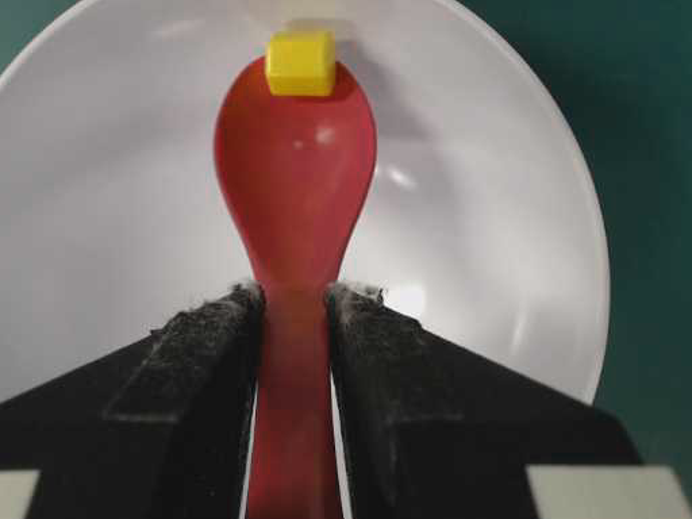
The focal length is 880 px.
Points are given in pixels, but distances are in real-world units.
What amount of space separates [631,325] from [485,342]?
53 mm

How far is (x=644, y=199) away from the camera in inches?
10.37

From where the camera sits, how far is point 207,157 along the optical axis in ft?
0.825

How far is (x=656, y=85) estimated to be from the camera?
26.3cm

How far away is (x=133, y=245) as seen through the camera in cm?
24.9

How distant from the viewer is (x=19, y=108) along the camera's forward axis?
223mm

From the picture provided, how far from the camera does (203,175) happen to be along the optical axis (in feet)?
0.828

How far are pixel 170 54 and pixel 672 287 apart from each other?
158 mm

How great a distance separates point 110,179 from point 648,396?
0.551 ft

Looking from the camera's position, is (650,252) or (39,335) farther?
(650,252)

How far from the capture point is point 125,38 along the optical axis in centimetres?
22.6

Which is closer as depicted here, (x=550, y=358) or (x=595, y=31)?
(x=550, y=358)

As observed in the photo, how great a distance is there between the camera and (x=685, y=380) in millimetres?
262

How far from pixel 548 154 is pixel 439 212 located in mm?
45

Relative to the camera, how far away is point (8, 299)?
0.716ft

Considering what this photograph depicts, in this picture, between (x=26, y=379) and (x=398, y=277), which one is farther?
(x=398, y=277)

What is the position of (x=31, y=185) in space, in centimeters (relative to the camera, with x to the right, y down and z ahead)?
(-8.2, -1.9, 22.7)

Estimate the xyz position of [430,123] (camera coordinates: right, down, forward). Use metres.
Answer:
(0.023, -0.037, 0.242)

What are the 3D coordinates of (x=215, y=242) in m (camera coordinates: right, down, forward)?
(-0.038, -0.005, 0.256)

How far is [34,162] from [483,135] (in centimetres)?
11.8

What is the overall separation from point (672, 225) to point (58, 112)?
17.7 centimetres
